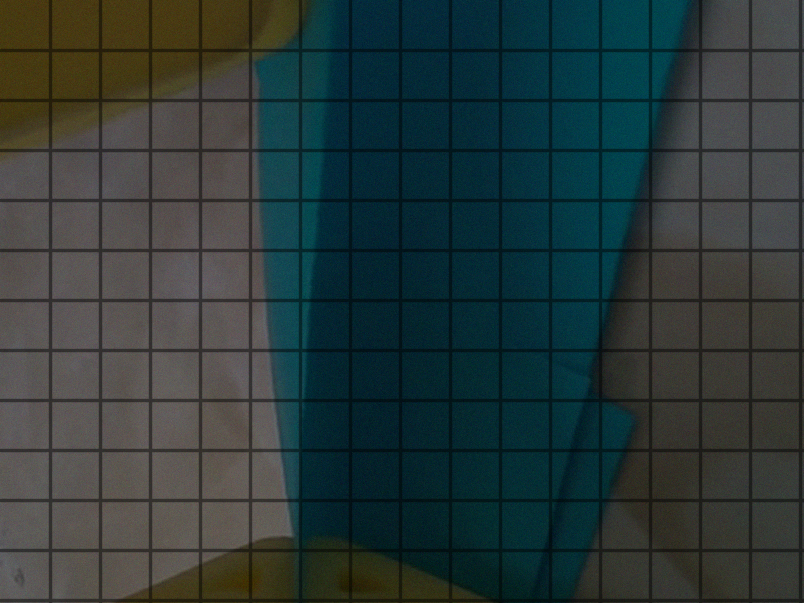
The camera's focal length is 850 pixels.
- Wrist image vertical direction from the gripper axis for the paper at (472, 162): Up.
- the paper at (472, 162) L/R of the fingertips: Right.
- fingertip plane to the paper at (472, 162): 1.4 centimeters.
